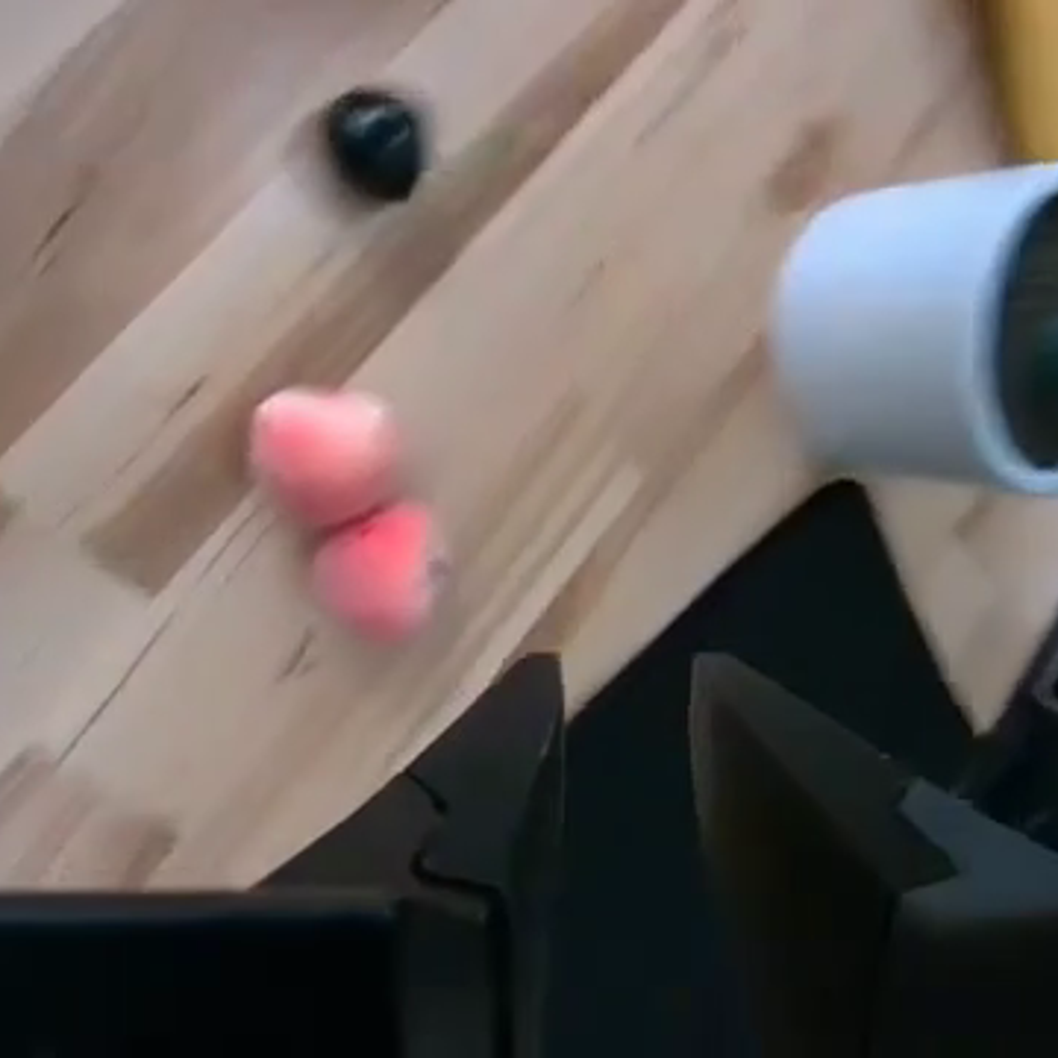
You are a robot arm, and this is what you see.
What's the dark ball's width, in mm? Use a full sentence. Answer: The width across the dark ball works out to 21 mm.
